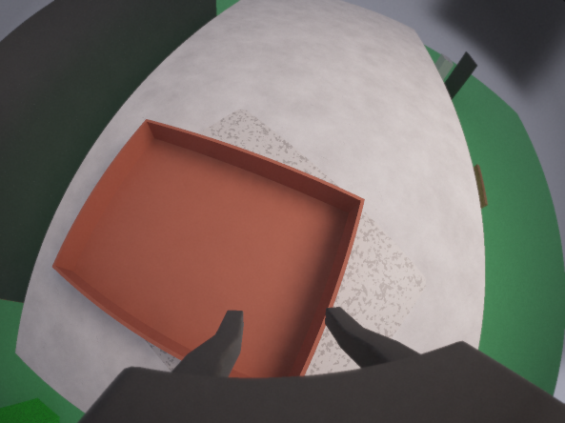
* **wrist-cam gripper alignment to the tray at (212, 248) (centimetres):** left by 6.6, then up by 2.1
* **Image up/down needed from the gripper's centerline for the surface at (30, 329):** down
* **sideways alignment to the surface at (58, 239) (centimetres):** left by 30.8
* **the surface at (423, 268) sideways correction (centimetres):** right by 21.7
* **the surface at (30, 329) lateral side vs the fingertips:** left
